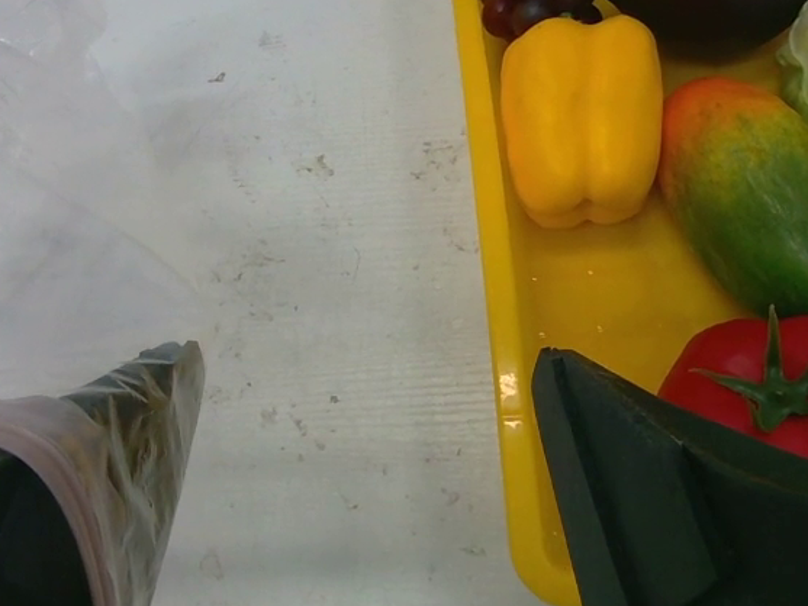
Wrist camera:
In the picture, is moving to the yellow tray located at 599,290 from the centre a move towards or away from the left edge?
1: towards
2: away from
2: away from

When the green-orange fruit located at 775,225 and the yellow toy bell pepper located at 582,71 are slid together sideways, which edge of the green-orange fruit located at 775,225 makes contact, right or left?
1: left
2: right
1: left

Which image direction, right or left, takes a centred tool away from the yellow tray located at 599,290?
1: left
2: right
1: left

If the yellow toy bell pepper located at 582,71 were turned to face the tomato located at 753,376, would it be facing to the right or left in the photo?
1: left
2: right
2: right

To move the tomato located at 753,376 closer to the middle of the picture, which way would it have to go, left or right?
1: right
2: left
2: left

